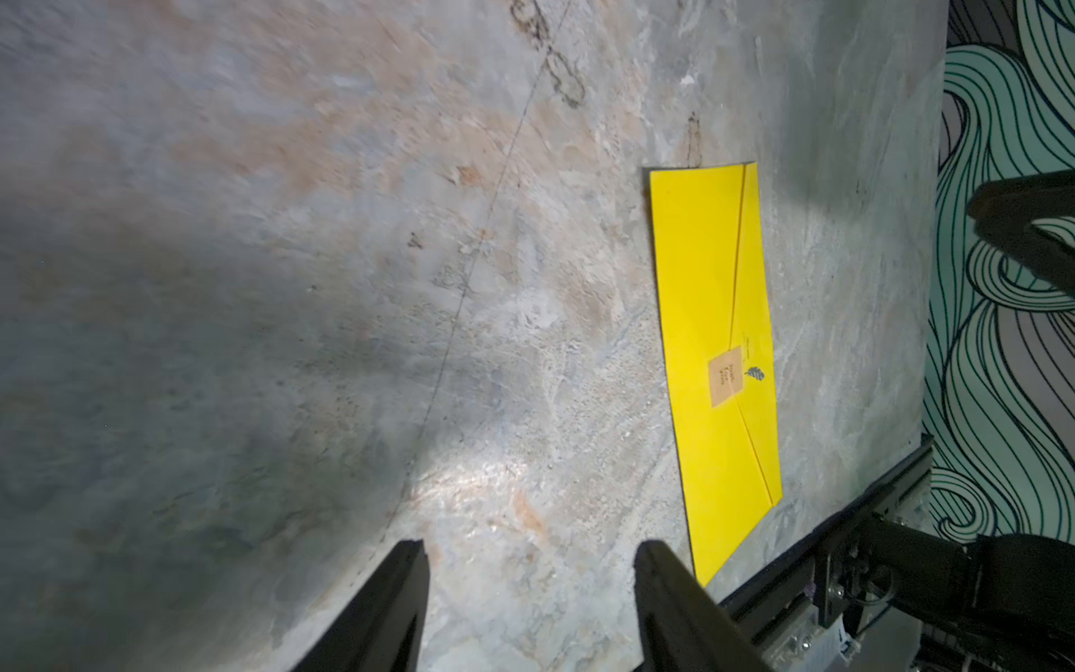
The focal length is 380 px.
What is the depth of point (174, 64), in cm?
8.9
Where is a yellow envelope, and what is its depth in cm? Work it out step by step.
Position in the image: (707, 218)
Opposite edges: (702, 169), (735, 547)
Span in the image = √((735 − 702)² + (547 − 169)²) = 379 px
True span ≈ 22.2 cm
Distance = focal length × true span / span in the image = 380 × 22.2 / 379 = 22.3 cm
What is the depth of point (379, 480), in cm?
12.0
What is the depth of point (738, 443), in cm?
24.1
